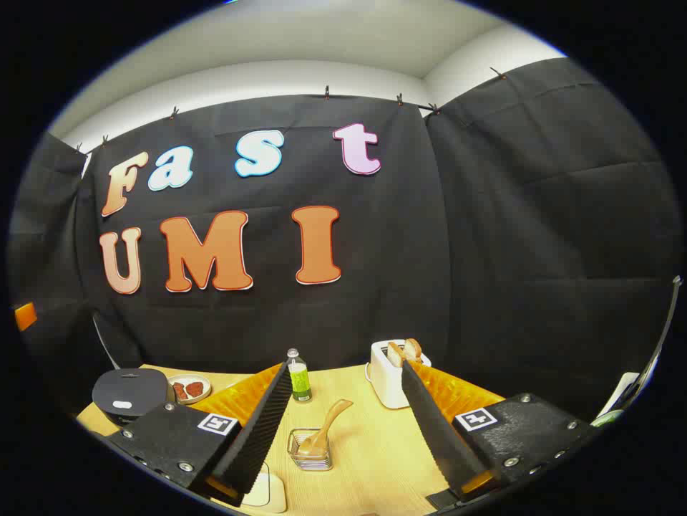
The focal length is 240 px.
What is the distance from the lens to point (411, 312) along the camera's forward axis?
0.888 meters

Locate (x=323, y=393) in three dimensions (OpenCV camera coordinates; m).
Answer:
(-0.065, 0.493, 0.618)

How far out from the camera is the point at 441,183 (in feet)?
3.028

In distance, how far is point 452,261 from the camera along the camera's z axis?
2.923 feet

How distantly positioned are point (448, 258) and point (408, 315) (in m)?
0.325

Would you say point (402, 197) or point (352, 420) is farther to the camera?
point (402, 197)

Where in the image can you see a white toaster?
(389, 373)

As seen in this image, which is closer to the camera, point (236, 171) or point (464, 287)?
point (236, 171)

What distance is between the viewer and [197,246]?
71.6 cm

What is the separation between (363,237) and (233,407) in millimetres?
800

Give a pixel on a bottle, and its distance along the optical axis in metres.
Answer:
(298, 376), 0.560 metres

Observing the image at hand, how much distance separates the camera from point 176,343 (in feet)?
2.316

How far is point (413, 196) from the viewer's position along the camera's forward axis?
88.8 cm

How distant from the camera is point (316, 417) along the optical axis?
484 millimetres

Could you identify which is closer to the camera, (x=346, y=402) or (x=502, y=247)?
(x=346, y=402)

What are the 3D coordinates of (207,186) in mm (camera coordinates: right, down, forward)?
(-519, -312, 725)

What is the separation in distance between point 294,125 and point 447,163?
68.8cm

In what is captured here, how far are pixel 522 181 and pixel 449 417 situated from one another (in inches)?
33.04

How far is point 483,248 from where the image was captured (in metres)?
0.749

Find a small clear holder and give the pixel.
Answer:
[310,450]
